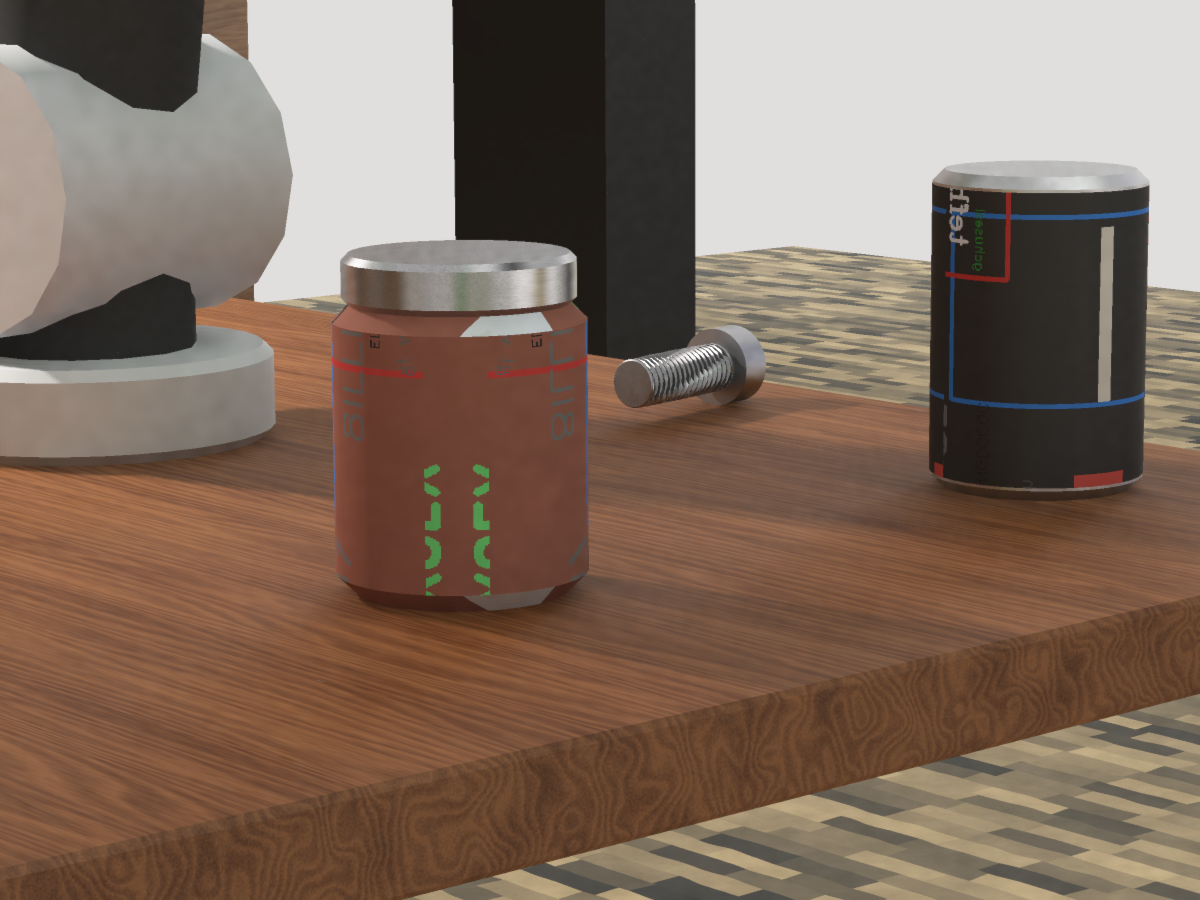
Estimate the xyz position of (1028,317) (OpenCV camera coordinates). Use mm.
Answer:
(144, -44, 1103)

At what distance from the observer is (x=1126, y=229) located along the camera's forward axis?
110.7cm

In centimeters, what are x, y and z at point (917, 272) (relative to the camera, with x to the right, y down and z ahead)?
(68.3, -38.2, 707.2)

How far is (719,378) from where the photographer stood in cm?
131.0

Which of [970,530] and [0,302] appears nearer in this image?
[970,530]

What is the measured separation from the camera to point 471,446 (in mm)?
939

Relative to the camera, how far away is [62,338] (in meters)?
1.212

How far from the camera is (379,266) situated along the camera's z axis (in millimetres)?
941

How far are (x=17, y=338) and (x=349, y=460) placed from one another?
11.83 inches

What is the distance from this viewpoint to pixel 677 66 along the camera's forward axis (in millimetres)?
3720

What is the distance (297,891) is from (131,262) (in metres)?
0.487

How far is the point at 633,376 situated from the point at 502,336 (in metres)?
0.345

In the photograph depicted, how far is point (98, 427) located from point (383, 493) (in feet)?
0.886

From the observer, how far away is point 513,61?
376.8 cm

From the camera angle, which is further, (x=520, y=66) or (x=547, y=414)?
(x=520, y=66)

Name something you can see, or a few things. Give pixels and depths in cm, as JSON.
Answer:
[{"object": "can", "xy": [1038, 329], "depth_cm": 110.3}]

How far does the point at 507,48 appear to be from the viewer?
3.773 meters

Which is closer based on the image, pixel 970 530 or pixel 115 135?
pixel 970 530
